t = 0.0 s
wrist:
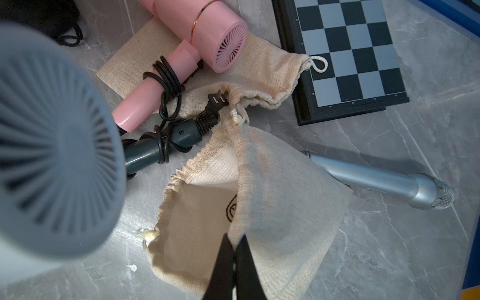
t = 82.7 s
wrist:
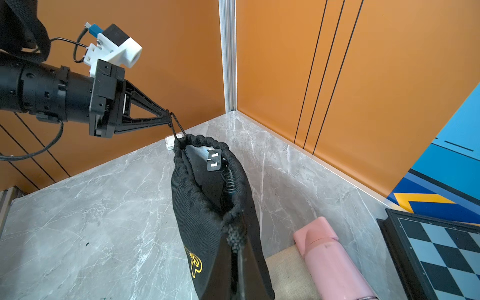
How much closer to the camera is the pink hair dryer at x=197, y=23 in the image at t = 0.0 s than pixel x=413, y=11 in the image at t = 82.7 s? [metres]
0.083 metres.
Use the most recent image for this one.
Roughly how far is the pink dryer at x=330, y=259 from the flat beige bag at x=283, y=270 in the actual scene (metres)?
Roughly 0.086 metres.
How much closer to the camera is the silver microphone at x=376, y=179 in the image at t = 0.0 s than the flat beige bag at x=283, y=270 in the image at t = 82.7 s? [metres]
0.053 metres.
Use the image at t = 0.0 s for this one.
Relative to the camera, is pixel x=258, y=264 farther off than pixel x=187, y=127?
Nope.
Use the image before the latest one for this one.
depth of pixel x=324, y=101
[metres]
Roughly 0.238 metres.
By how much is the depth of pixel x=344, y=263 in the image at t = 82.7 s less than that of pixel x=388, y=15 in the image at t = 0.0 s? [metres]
0.067 metres.
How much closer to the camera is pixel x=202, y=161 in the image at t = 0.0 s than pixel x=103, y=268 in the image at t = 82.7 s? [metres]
0.131 metres.
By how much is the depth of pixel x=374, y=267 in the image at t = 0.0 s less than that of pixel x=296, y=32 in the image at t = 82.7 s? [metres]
0.187 metres.
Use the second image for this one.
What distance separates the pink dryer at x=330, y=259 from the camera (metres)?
Roughly 0.247 metres.
